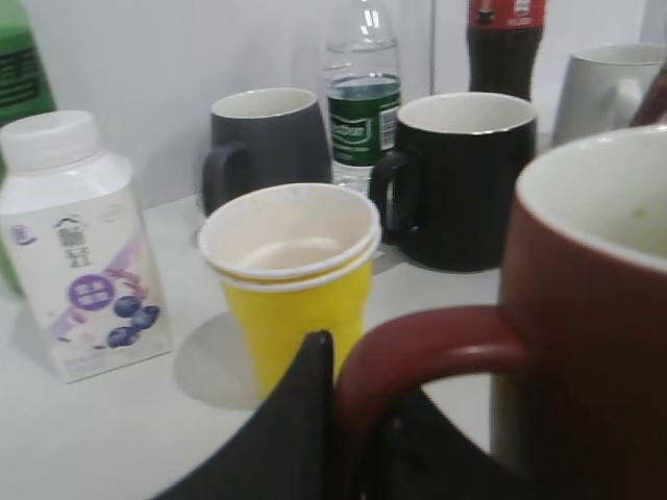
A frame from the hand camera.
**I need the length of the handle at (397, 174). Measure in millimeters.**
The estimate for the length of the handle at (397, 174) is 51 millimetres.

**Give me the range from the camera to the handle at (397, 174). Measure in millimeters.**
The handle at (397, 174) is at a depth of 299 millimetres.

